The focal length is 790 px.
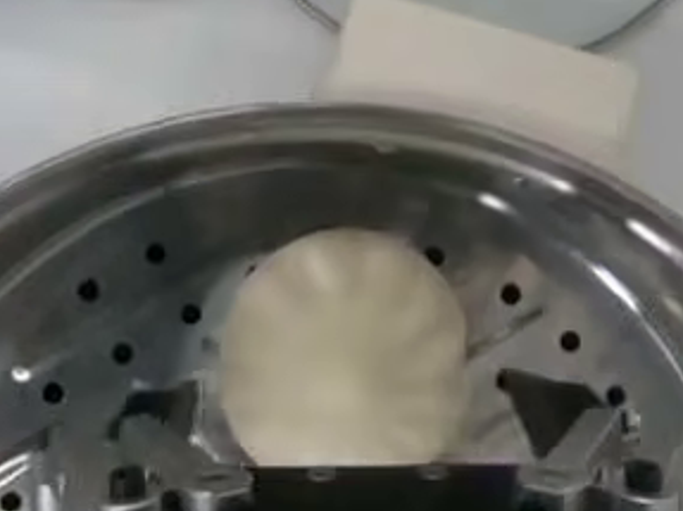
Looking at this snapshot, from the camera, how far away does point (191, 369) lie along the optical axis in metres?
0.26

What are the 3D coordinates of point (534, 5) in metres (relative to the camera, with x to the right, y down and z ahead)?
(0.099, -0.130, 0.402)

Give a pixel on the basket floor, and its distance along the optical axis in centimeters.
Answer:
[34, 407], 24.7 centimeters

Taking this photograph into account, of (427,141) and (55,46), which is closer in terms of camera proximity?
(427,141)

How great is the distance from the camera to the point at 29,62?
39.6cm

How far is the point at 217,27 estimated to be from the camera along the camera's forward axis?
1.298 ft

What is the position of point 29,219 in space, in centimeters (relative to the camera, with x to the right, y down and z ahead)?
(-7.5, -0.9, 18.5)

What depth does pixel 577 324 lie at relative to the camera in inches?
10.09

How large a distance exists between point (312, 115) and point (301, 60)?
223 millimetres

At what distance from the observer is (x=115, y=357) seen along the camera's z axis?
25.0 cm

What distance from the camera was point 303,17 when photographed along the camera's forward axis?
0.40 metres

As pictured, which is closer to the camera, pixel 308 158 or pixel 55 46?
pixel 308 158

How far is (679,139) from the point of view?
1.335 ft

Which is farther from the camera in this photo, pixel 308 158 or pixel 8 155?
pixel 8 155

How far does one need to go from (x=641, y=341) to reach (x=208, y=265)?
0.446 feet

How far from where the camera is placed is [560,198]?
0.20 metres

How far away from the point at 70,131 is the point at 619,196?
0.29m

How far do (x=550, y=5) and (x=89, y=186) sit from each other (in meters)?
0.30
